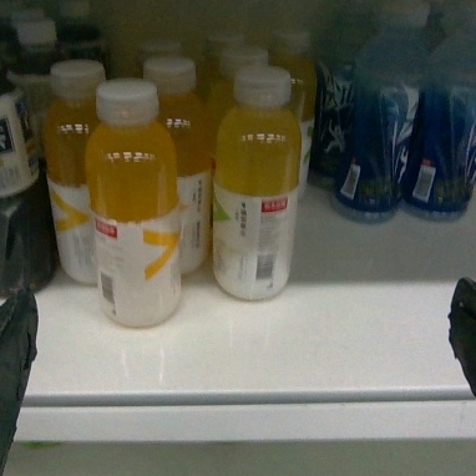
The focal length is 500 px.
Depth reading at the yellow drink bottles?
32.7 cm
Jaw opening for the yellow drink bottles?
6.0 cm
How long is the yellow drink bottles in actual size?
18.6 cm
